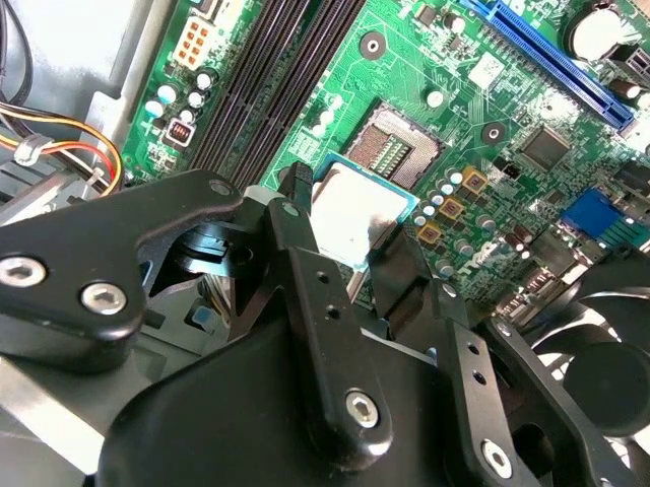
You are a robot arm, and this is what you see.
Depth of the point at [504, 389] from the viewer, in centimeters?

Roughly 11.3 centimeters

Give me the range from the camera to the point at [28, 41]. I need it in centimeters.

Roughly 18.7 centimeters

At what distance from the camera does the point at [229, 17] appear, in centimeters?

Roughly 16.7 centimeters

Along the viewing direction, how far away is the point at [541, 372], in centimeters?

Roughly 10.9 centimeters

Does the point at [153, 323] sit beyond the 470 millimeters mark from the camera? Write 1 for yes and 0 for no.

0

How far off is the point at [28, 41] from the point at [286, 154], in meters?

Roughly 0.131 meters

